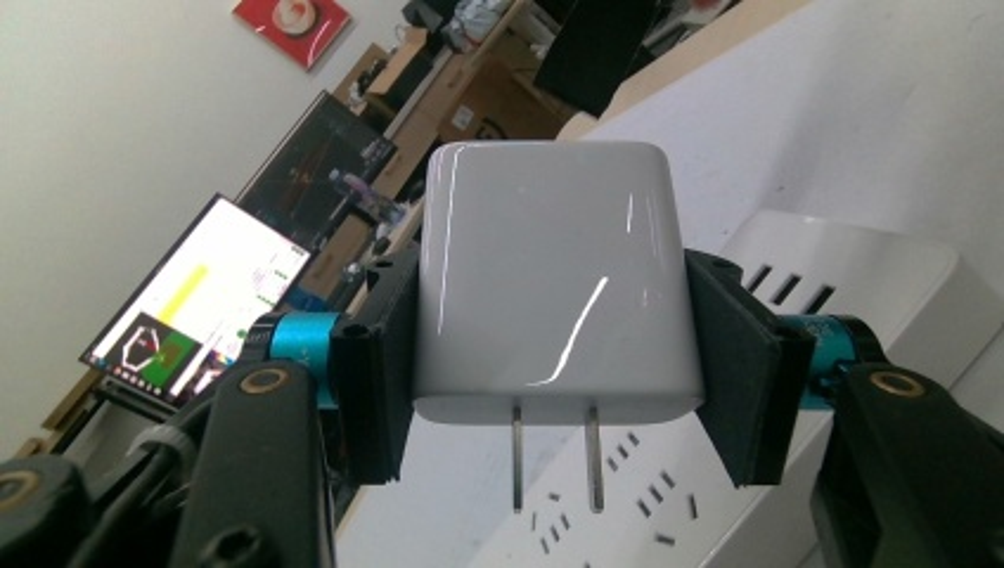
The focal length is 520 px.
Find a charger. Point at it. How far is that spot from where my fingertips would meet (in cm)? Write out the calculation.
Where the fingertips would meet: pixel (546, 318), depth ≈ 11.4 cm
Charger: pixel (560, 344), depth ≈ 7.6 cm
Forward = object depth − fingertip depth = 7.6 − 11.4 = -3.8 cm
Right of the fingertips ≈ -0.1 cm
Down from the fingertips ≈ 0.1 cm
Distance = √(forward² + right² + down²) = √((-3.8)² + (-0.1)² + 0.1²) = 3.8 cm
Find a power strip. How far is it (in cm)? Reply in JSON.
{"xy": [825, 266], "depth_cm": 17.0}
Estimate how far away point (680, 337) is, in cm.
7.7
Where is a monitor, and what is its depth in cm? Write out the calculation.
Pixel: (169, 341)
Opposite edges: (128, 391), (266, 228)
Apparent size = √((266 − 128)² + (391 − 228)²) = 214 px
Real size ≈ 60.9 cm
Distance = focal length × real size ÷ apparent size = 520 × 60.9 ÷ 214 = 148.0 cm
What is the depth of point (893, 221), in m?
0.195
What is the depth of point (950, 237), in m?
0.174
